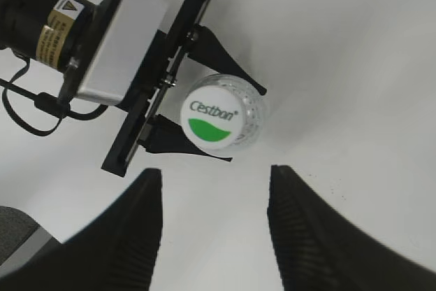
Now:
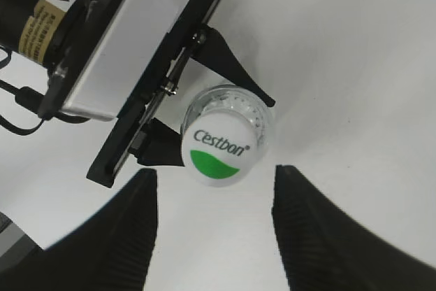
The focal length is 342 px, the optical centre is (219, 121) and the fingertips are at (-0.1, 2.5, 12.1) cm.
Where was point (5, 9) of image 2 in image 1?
[23, 21]
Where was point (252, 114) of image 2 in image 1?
[248, 105]
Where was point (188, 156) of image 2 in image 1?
[187, 125]
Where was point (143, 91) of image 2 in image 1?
[145, 83]
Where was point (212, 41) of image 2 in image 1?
[204, 38]
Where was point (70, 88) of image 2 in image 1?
[83, 75]
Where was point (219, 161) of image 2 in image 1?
[213, 127]
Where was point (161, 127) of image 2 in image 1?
[166, 121]
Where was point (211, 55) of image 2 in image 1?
[204, 51]
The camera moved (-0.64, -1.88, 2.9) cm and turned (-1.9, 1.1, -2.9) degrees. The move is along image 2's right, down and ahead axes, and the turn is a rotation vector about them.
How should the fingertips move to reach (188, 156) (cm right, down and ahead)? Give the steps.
In image 1: (187, 125)
Lens distortion: small
Without the rotation = (187, 125) rotated by (1.9, -1.1, 2.9) degrees = (180, 112)
Shift in y = 112 - 156 = -44 px
Pixels from centre = 112 - 121 = -9 px
Depth = (focal length · move down - pixels from centre · move ahead) / shift = (342 · (-1.88) - (-9) · 2.9) / (-44) = (-642.96 - (-26.1)) / (-44) = -616.86 / (-44) = 14.0 cm
Right of the camera = (x - centre x) · depth / focal length = (188 - 219) · 14.0 / 342 = -1.3 cm
Down from the camera = (y - centre y) · depth / focal length = (156 - 121) · 14.0 / 342 = 1.4 cm
Offset = (right, down, depth) - fingertips = (-1.3, 1.4, 14.0) - (-0.1, 2.5, 12.1) = (-1.2, -1.1, 1.9) cm
If I closed now, would that point be between the fingertips? no
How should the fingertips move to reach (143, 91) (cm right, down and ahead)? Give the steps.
In image 1: (145, 83)
Lens distortion: small
Without the rotation = (145, 83) rotated by (1.9, -1.1, 2.9) degrees = (140, 67)
Shift in y = 67 - 91 = -24 px
Pixels from centre = 67 - 121 = -54 px
Depth = (focal length · move down - pixels from centre · move ahead) / shift = (342 · (-1.88) - (-54) · 2.9) / (-24) = (-642.96 - (-156.6)) / (-24) = -486.36 / (-24) = 20.3 cm
Right of the camera = (x - centre x) · depth / focal length = (143 - 219) · 20.3 / 342 = -4.5 cm
Down from the camera = (y - centre y) · depth / focal length = (91 - 121) · 20.3 / 342 = -1.8 cm
Offset = (right, down, depth) - fingertips = (-4.5, -1.8, 20.3) - (-0.1, 2.5, 12.1) = (-4.4, -4.3, 8.2) cm
If I closed now, would that point be between the fingertips? no
